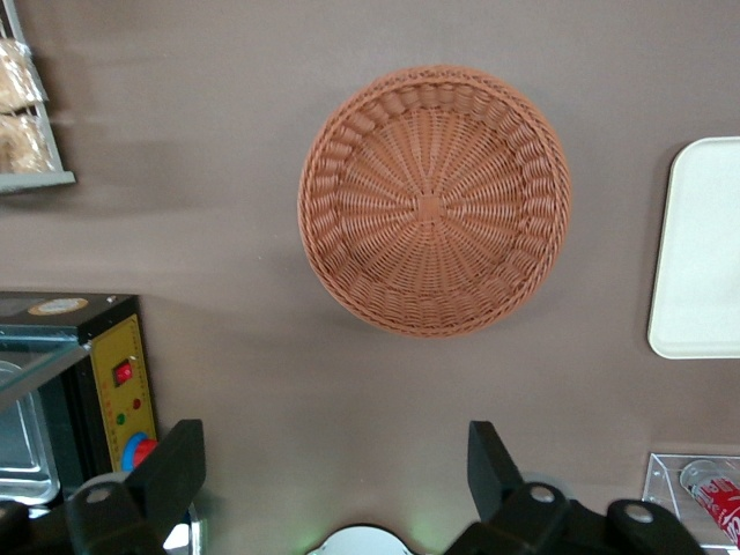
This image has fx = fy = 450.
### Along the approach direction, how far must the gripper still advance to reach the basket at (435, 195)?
14.8 inches.

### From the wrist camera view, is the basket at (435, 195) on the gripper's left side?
No.

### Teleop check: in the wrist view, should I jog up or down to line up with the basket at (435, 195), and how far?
Up by 3.6 inches.

